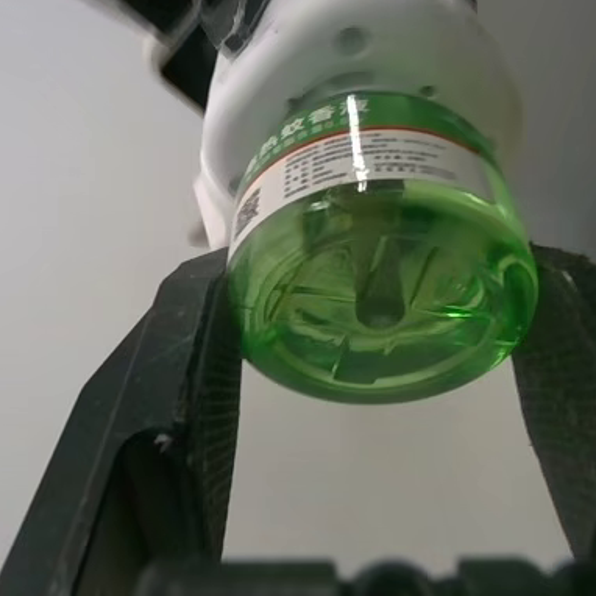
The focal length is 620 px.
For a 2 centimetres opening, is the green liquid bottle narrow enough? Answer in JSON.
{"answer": false}
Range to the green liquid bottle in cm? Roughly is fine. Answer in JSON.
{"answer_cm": 8}
